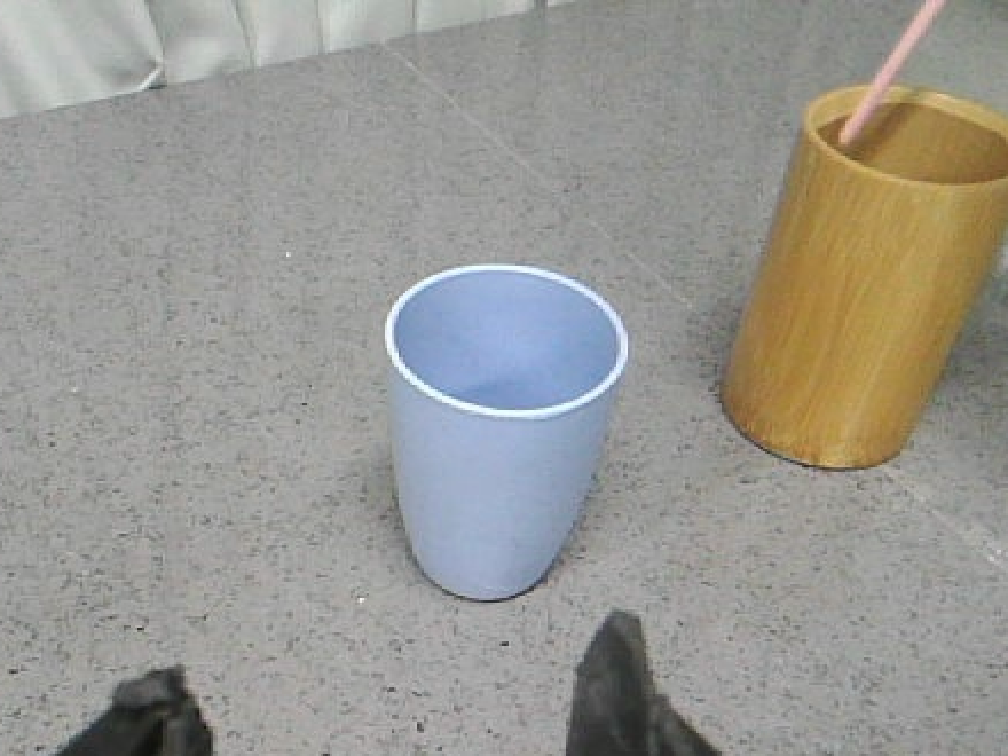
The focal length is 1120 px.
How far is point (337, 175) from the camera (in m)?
0.638
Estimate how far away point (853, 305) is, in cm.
42.1
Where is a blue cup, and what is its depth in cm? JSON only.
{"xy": [509, 356], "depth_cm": 41.0}
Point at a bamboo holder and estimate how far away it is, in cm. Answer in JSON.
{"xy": [892, 223], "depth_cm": 39.5}
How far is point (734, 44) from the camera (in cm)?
77.2
